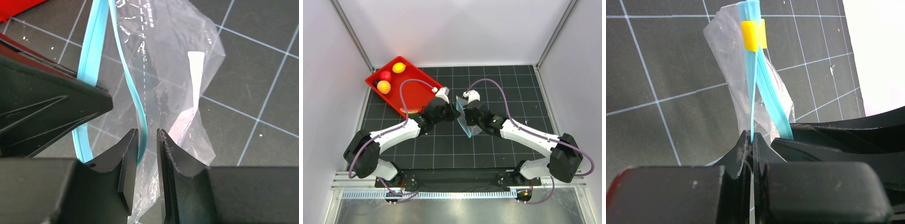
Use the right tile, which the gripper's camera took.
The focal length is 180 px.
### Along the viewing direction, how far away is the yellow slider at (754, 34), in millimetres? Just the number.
92

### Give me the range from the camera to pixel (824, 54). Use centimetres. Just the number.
46.5

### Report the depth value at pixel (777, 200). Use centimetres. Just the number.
3.1

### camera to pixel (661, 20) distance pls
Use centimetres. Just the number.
24.3

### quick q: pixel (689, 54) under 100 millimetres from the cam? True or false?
false

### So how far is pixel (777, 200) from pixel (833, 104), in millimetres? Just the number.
492

